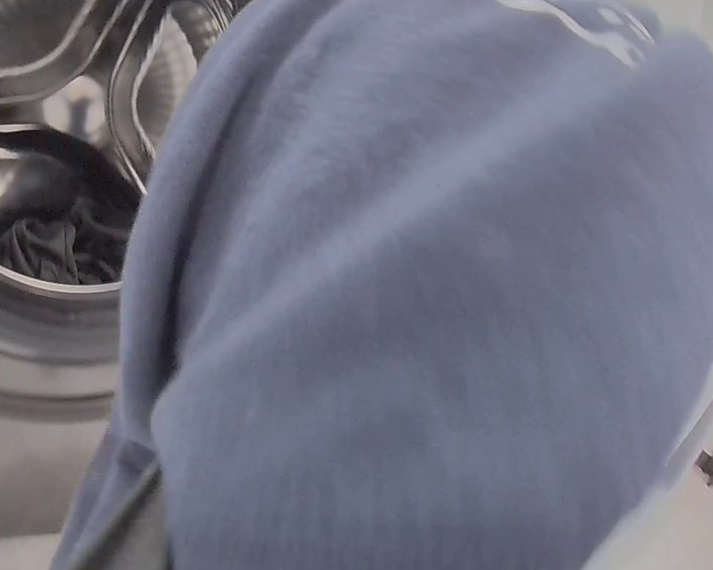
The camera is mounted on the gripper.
Looking through the camera, point (111,2) is about 0.312 m away.
Looking through the camera, point (35,146) is about 0.329 m away.
Looking through the camera, point (127,119) is about 0.394 m away.
Looking through the camera, point (54,83) is about 0.309 m away.
